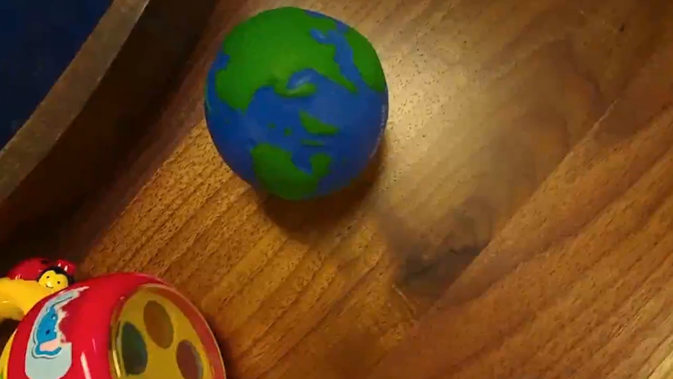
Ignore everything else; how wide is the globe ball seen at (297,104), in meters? 0.060m
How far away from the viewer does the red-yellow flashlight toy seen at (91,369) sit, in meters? 0.143m
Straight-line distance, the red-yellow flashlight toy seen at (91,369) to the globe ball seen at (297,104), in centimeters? 9.7cm
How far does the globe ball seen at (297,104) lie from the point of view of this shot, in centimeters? 15.2cm
